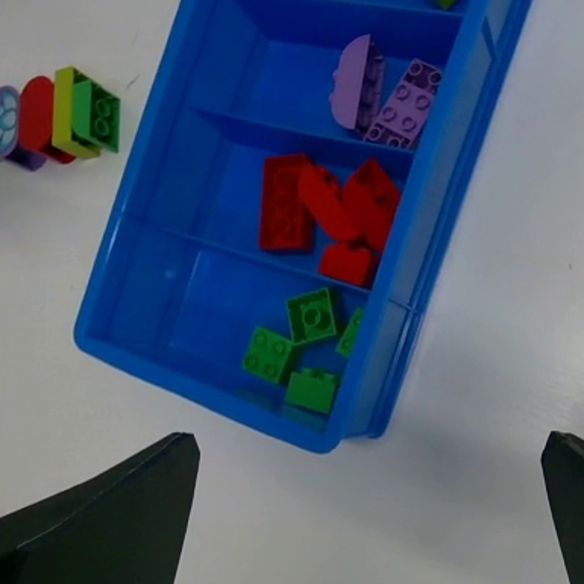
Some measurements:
width (the green lego at pixel (311, 310)) ... 0.03 metres
camera depth of the small green brick at pixel (267, 358) ... 0.40 metres
estimated depth of the red lego at pixel (287, 229) ... 0.40 metres
